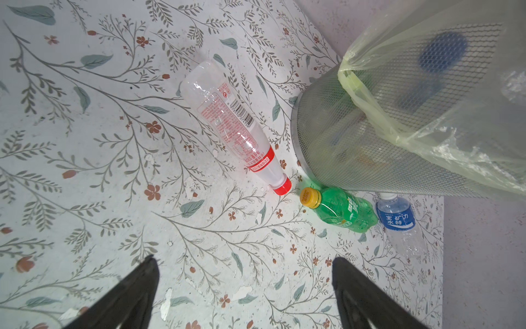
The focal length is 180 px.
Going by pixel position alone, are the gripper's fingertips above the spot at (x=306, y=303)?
Yes.
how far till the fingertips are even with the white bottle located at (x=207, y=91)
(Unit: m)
0.152 m.
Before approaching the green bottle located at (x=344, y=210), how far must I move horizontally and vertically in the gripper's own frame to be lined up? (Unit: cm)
Right: 15.3 cm, then down: 11.2 cm.
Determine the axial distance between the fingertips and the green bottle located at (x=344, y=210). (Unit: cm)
17.1 cm.
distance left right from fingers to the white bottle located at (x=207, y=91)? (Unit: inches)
Left: 1.9 in.
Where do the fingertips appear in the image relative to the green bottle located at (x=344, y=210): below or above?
Below.
